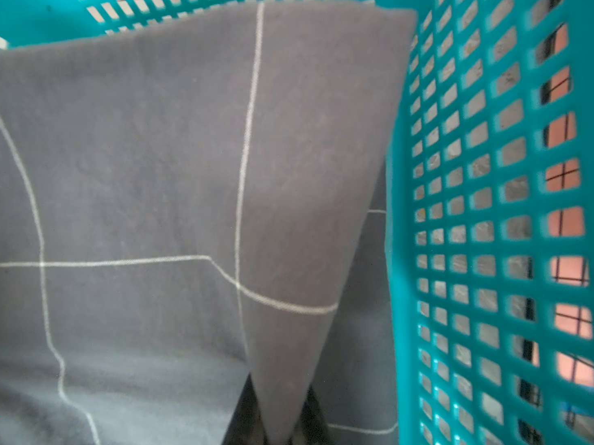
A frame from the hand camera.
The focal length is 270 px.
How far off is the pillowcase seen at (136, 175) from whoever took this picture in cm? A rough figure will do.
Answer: 8
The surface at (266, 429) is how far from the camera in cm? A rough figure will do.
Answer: 7
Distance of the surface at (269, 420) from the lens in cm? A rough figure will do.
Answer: 7
